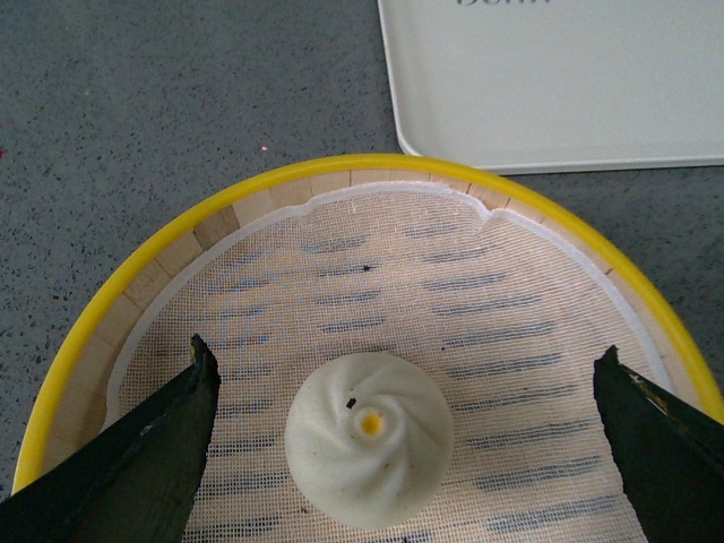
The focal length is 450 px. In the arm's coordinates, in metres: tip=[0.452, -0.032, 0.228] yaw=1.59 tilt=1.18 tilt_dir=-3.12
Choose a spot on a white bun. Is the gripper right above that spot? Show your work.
White bun: at (367, 440)
Going straight down, the gripper lands at: (390, 436)
Offset right in the image ~ -0.008 m
Offset up in the image ~ -0.001 m
Image right, in the arm's axes = (cos(yaw), sin(yaw)) = (cos(1.59), sin(1.59)) = (-0.019, 1.000)
Image up, in the arm's axes = (-sin(yaw), cos(yaw)) = (-1.000, -0.019)
Move = offset right * image right + offset up * image up = -0.008 * (-0.019, 1.000) + (-0.001) * (-1.000, -0.019) = (0.001, -0.008) m
New position = tip + move = (0.452, -0.032) + (0.001, -0.008) = (0.453, -0.040) m
Distance to move = sqrt(0.001**2 + (-0.008)**2) = 0.008 m
Lined up (within 0.02 m)? 0.008 < 0.02, so yes
